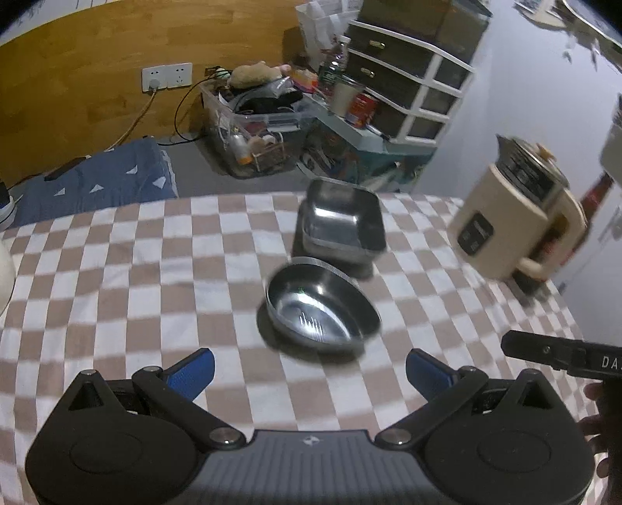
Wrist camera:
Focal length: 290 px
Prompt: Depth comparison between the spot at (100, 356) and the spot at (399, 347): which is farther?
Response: The spot at (399, 347).

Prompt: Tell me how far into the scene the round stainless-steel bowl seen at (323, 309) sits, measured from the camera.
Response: 310 millimetres.

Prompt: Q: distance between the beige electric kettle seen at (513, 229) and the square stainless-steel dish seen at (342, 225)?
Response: 267 millimetres.

